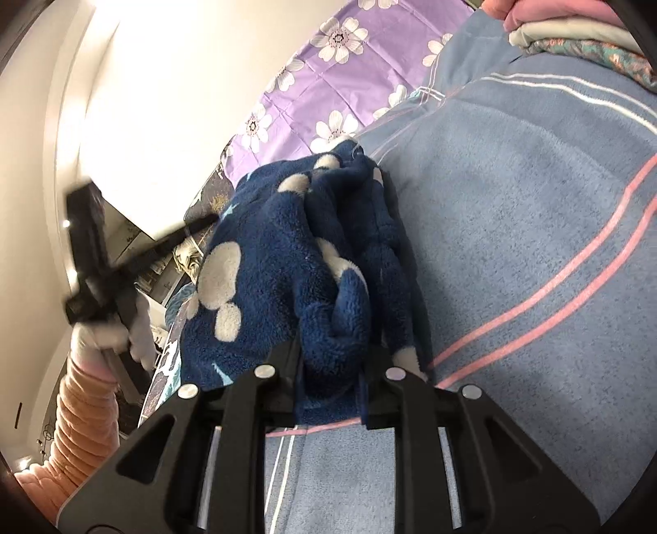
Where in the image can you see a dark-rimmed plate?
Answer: Not visible
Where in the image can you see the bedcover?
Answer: (x=534, y=246)
